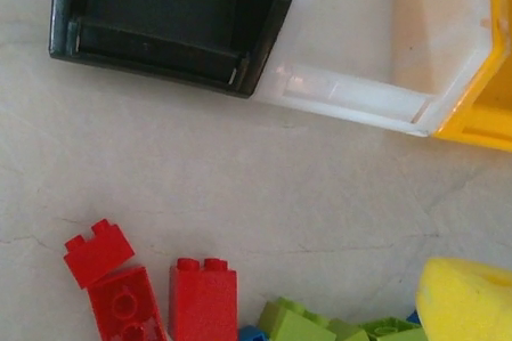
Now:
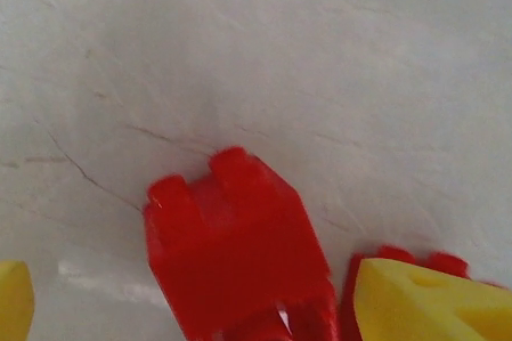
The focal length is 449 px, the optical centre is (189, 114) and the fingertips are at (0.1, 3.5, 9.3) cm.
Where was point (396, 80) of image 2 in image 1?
[173, 182]
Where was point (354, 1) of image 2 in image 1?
[147, 154]
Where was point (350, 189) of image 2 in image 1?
[162, 234]
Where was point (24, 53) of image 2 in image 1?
[12, 193]
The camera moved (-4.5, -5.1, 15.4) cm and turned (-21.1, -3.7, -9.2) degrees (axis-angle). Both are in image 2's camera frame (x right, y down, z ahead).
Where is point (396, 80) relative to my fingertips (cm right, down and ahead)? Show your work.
Match in image 1: (173, 182)
Lens distortion: small
With the camera's turn undone = (173, 182) rotated by (21.1, 3.7, 9.2) degrees = (205, 14)
Shift in x = 205 - 396 = -191 px
Pixels from centre = 205 - 189 = 16 px
Depth = (focal length * move right - pixels from centre * move ahead) / shift = (449 * (-4.5) - 16 * 15.4) / (-191) = (-2020.5 - 246.4) / (-191) = -2266.9 / (-191) = 11.9 cm
Right of the camera = (x - centre x) * depth / focal length = (396 - 189) * 11.9 / 449 = 5.5 cm
Down from the camera = (y - centre y) * depth / focal length = (80 - 114) * 11.9 / 449 = -0.9 cm
Offset = (right, down, depth) - fingertips = (5.5, -0.9, 11.9) - (0.1, 3.5, 9.3) = (5.4, -4.4, 2.6) cm
Would closing now pinch that exact spot? no
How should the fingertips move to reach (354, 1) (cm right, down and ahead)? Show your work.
Match in image 1: (147, 154)
Lens distortion: small
With the camera's turn undone = (147, 154) rotated by (21.1, 3.7, 9.2) degrees = (183, -19)
Shift in x = 183 - 354 = -171 px
Pixels from centre = 183 - 189 = -6 px
Depth = (focal length * move right - pixels from centre * move ahead) / shift = (449 * (-4.5) - (-6) * 15.4) / (-171) = (-2020.5 - (-92.4)) / (-171) = -1928.1 / (-171) = 11.3 cm
Right of the camera = (x - centre x) * depth / focal length = (354 - 189) * 11.3 / 449 = 4.2 cm
Down from the camera = (y - centre y) * depth / focal length = (1 - 114) * 11.3 / 449 = -2.8 cm
Offset = (right, down, depth) - fingertips = (4.2, -2.8, 11.3) - (0.1, 3.5, 9.3) = (4.1, -6.3, 2.0) cm
Would closing now pinch that exact spot? no
